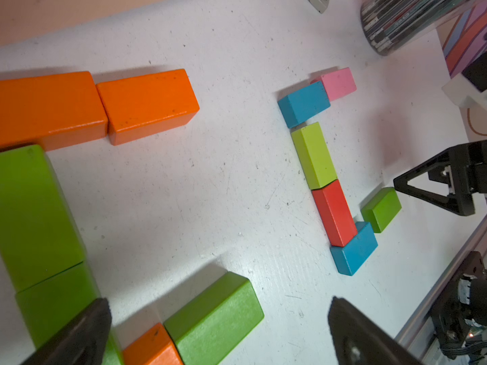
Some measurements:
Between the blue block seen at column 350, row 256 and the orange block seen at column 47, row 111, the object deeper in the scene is the blue block.
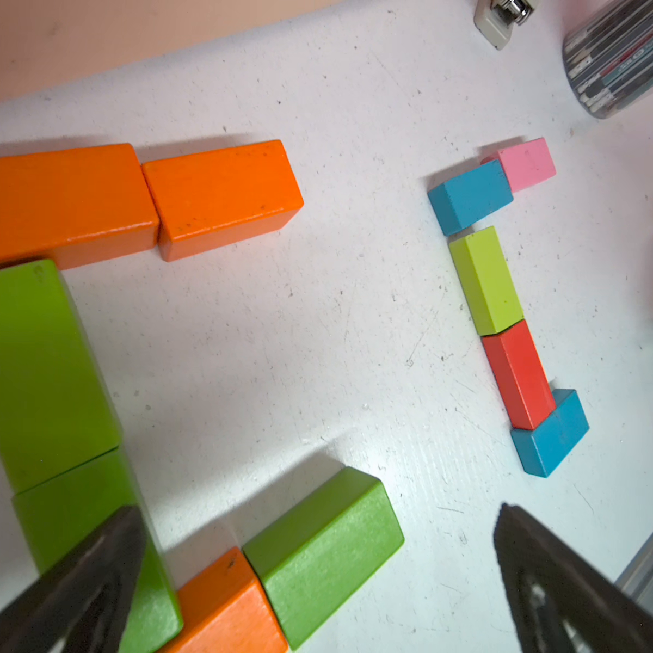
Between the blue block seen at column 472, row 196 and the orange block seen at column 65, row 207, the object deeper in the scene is the blue block.
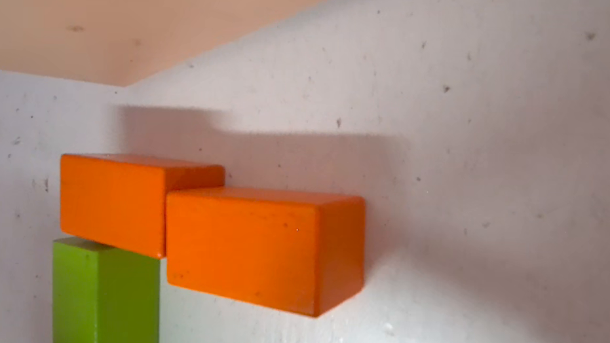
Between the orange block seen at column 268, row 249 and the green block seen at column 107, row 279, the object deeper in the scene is the green block.
